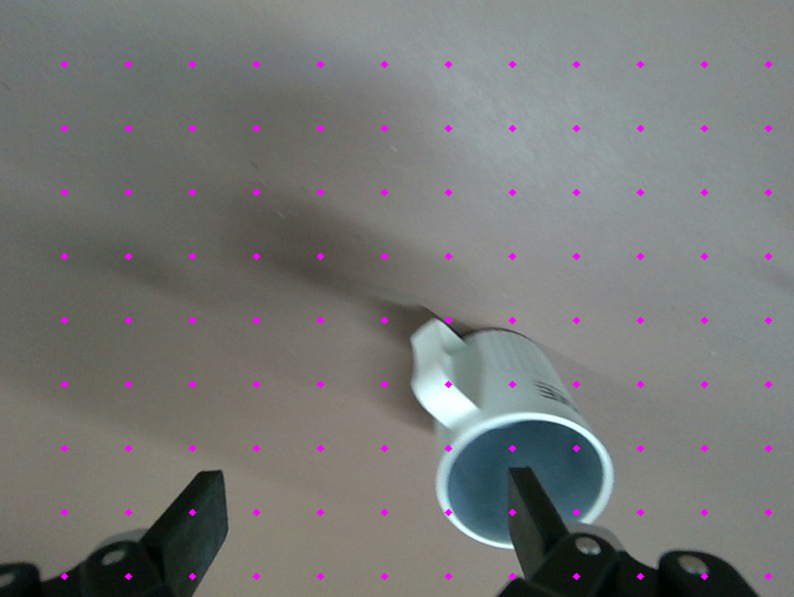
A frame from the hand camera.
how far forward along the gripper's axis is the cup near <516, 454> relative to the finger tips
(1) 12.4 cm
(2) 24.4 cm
1
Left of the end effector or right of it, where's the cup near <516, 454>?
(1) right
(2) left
1
